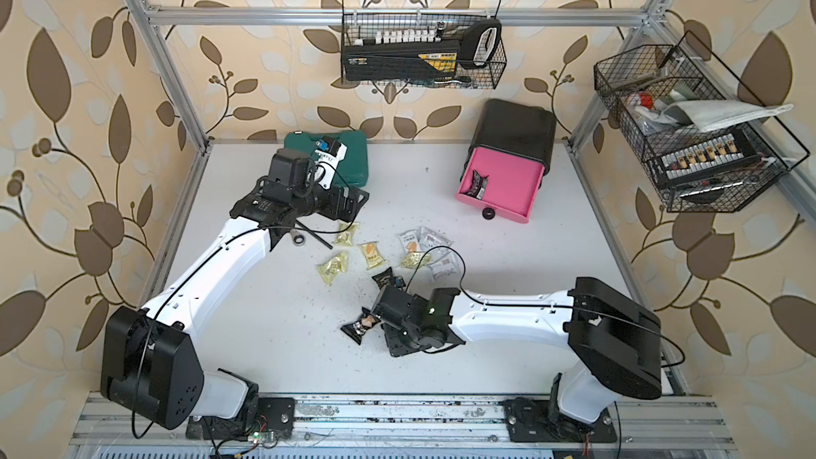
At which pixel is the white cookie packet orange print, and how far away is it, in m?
(410, 239), 0.993 m
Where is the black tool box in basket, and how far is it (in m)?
(389, 55), 0.834 m
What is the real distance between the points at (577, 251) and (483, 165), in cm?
32.0
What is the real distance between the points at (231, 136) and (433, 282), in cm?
77.1
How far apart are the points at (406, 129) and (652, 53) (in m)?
0.644
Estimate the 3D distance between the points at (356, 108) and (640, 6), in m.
0.745
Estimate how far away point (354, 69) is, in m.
0.860
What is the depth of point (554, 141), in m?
1.018
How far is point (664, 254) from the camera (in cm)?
91.1
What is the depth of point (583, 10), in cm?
92.6
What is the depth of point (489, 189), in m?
0.965
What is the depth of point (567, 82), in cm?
109.6
